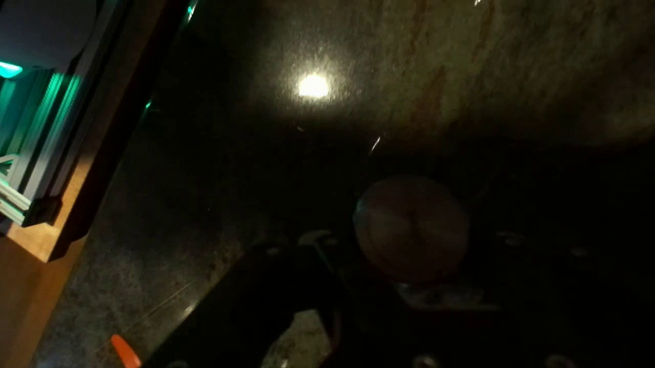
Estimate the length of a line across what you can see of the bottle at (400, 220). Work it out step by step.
True span ≈ 4.5 cm
Edge pixels: (362, 194), (460, 262)
Apparent span = √((460 − 362)² + (262 − 194)²) = 119 px
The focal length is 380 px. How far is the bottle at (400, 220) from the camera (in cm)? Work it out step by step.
Distance = focal length × true span / apparent span = 380 × 4.5 / 119 = 14.4 cm
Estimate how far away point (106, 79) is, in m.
0.433
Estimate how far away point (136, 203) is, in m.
0.417
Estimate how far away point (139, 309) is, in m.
0.433
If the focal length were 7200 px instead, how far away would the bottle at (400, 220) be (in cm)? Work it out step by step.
Distance = focal length × true span / apparent span = 7200 × 4.5 / 119 = 272.3 cm
